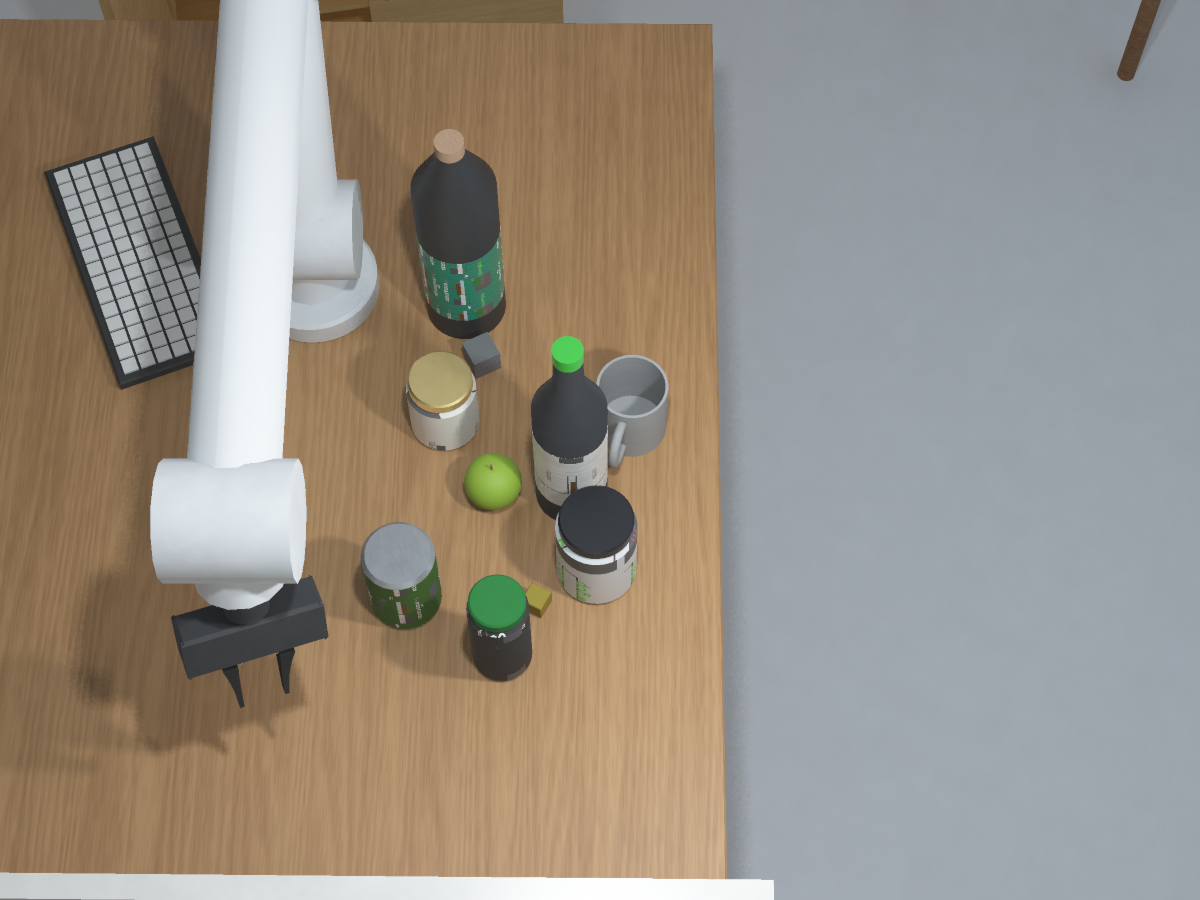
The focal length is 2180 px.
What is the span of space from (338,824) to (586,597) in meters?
0.339

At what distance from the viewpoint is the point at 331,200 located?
227.5 centimetres

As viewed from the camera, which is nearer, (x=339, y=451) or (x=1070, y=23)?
(x=339, y=451)

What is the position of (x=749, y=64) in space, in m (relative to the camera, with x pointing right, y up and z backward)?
(0.242, 0.625, -3.543)

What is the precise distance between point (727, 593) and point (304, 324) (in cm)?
96.0

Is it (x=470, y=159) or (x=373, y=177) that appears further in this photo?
(x=373, y=177)

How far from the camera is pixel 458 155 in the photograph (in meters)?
2.149

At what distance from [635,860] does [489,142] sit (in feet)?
2.842

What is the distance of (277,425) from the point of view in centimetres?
189.6

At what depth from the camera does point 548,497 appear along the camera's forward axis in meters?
2.264

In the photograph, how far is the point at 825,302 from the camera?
3337 millimetres

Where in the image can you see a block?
(481, 355)

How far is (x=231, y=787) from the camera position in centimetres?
217.0

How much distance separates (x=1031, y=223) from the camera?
11.164ft

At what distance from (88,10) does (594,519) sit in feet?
6.018

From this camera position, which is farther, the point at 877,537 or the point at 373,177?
the point at 877,537

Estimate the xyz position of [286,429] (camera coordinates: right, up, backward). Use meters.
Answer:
(-0.338, 0.022, -2.354)

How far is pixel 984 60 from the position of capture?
354.7 cm
